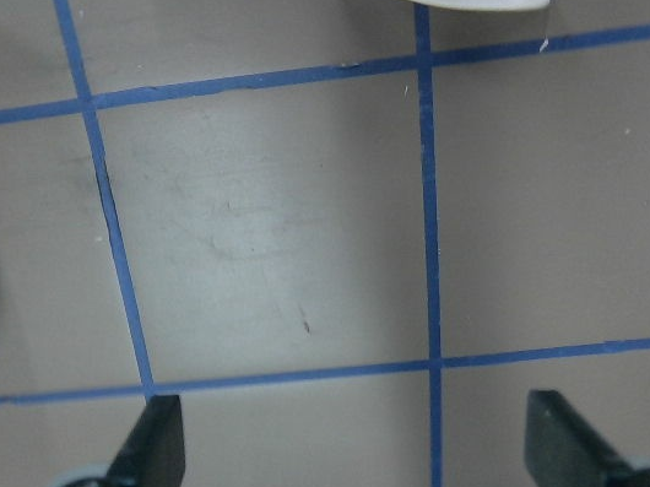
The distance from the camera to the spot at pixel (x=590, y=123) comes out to 41.7 centimetres.
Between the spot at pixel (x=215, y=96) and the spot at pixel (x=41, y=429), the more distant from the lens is the spot at pixel (x=41, y=429).
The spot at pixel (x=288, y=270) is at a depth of 44.6 centimetres.
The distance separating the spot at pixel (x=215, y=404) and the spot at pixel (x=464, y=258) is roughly 23.8 centimetres.
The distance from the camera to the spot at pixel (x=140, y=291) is 44.9 centimetres.
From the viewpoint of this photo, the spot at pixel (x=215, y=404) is 48.0 centimetres away.
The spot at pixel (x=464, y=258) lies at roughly 44.6 centimetres from the camera.
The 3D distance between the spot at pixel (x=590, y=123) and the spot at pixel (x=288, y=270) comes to 24.5 centimetres.
